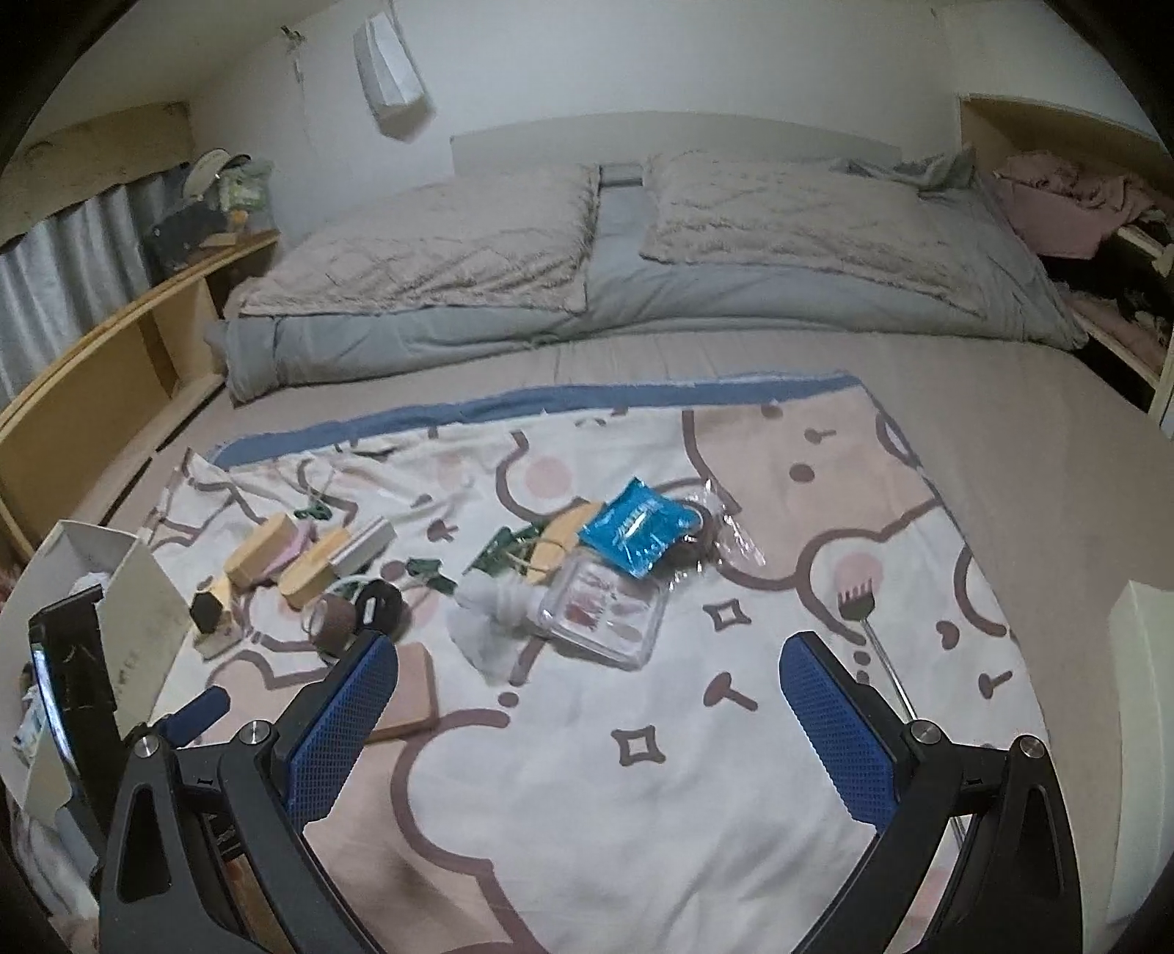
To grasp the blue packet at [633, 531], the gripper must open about 0.06m.
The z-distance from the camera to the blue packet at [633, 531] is 0.31m.
